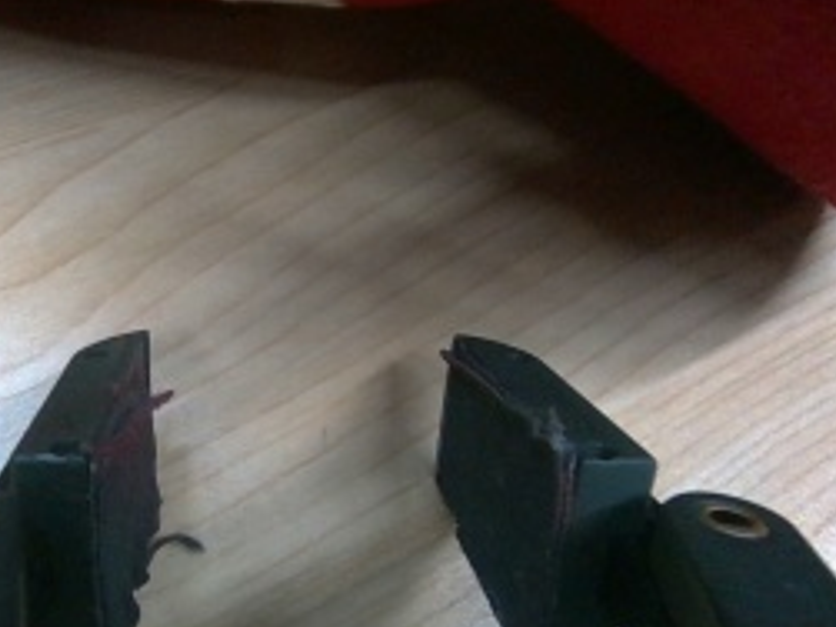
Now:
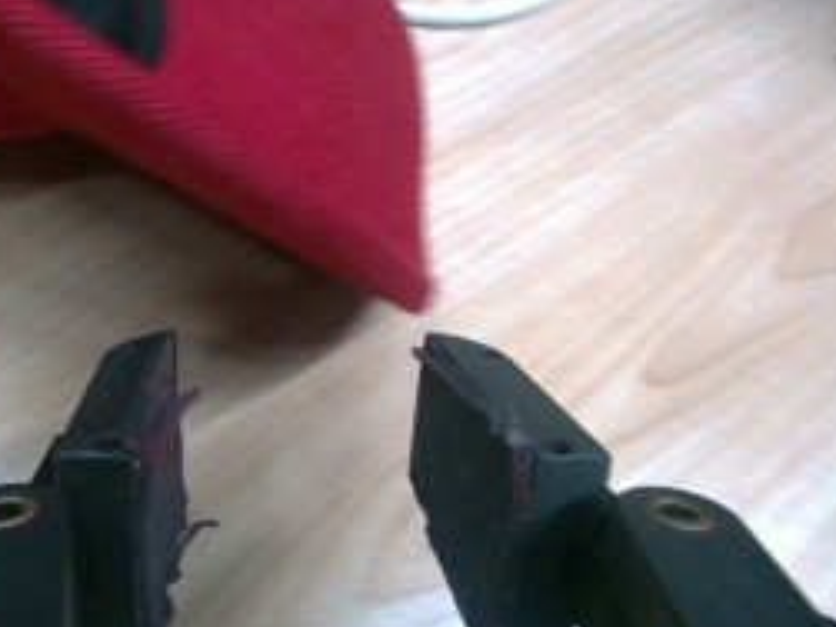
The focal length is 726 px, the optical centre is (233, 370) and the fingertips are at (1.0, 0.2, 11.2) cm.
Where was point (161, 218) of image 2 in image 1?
[506, 140]
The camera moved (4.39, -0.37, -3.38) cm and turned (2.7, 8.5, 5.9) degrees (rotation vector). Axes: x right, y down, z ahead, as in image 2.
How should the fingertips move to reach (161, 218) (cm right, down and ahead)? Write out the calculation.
In image 1: (506, 140)
Lens distortion: small
Corrected for the turn = (506, 140) rotated by (-2.7, -8.5, -5.9) degrees = (364, 166)
Parallax in x = 364 - 161 = 203 px
Pixels from centre = 364 - 233 = 131 px
Depth = (focal length * move right - pixels from centre * move ahead) / parallax = (726 * 4.39 - 131 * (-3.38)) / 203 = (3187.14 - (-442.78)) / 203 = 3629.92 / 203 = 17.9 cm
Right of the camera = (x - centre x) * depth / focal length = (161 - 233) * 17.9 / 726 = -1.8 cm
Down from the camera = (y - centre y) * depth / focal length = (218 - 370) * 17.9 / 726 = -3.7 cm
From the fingertips = (right, down, depth) - fingertips = (-1.8, -3.7, 17.9) - (1.0, 0.2, 11.2) = (-2.8, -3.9, 6.7) cm
Between the fingers? no
